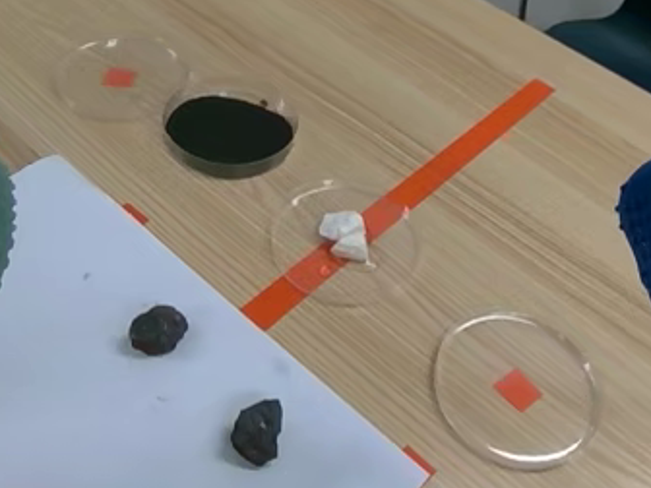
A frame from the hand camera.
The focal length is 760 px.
distance camera point column 216, row 12
Use cm. Its depth is about 59.7 cm.
What is the Euclidean distance between point column 584, row 473 and point column 595, row 365? Use cm. I get 6.6 cm.
At what distance from the camera does point column 177, row 16 appear? Use cm. It's 58.9 cm away.
